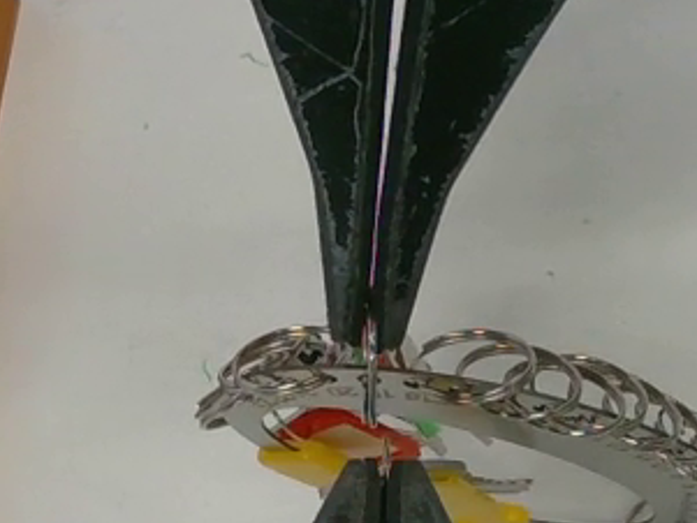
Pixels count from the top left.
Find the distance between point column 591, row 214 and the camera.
0.292m
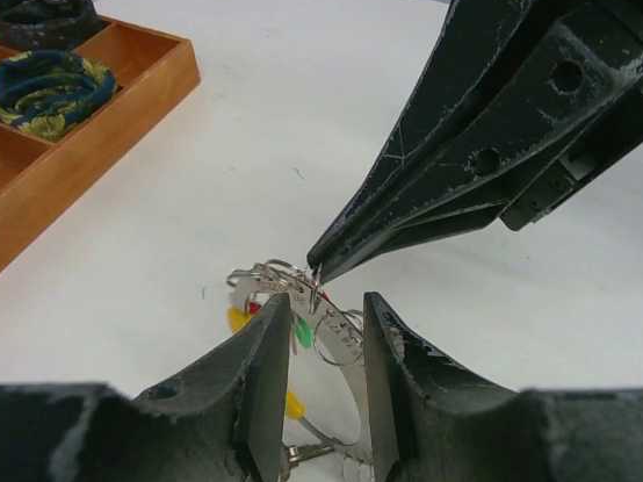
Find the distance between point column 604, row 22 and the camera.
0.101m
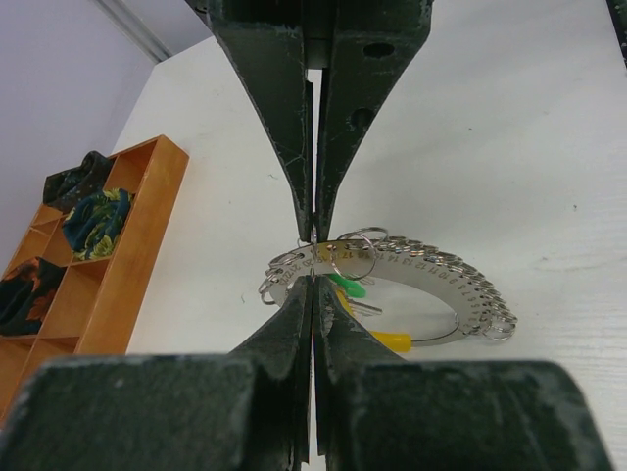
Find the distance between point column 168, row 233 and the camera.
0.453m
